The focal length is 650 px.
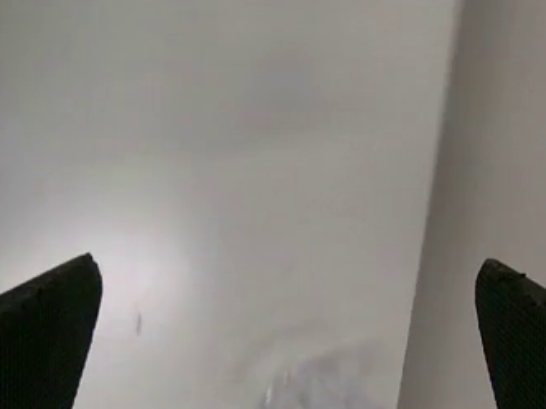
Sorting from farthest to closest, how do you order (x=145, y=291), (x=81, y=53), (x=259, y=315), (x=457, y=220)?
1. (x=457, y=220)
2. (x=259, y=315)
3. (x=145, y=291)
4. (x=81, y=53)

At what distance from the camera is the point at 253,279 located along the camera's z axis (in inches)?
16.08

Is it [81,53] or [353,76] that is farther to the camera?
[353,76]

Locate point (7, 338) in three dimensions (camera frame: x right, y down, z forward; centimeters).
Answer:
(-4.3, 2.2, 10.8)

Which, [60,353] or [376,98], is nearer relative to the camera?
[60,353]

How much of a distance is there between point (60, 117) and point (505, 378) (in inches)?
10.13

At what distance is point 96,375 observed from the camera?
380mm

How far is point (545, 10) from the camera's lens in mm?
385

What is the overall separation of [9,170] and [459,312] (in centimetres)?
33.2

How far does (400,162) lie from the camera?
0.432 meters

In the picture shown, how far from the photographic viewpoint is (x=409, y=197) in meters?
0.447

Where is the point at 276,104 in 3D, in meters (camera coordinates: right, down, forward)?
(0.002, -0.058, 0.373)

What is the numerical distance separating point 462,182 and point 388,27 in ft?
0.438

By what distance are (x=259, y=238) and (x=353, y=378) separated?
15.4 centimetres

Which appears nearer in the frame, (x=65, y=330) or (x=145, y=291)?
(x=65, y=330)

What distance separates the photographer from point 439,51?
416mm

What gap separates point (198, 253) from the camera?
0.383 meters

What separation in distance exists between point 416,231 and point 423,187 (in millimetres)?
34

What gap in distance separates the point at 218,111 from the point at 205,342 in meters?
0.146

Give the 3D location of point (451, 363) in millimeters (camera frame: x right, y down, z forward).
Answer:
(139, 124, 501)

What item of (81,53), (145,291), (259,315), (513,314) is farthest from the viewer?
(259,315)

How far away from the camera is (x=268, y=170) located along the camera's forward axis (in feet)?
1.263

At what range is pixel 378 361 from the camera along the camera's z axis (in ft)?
1.608
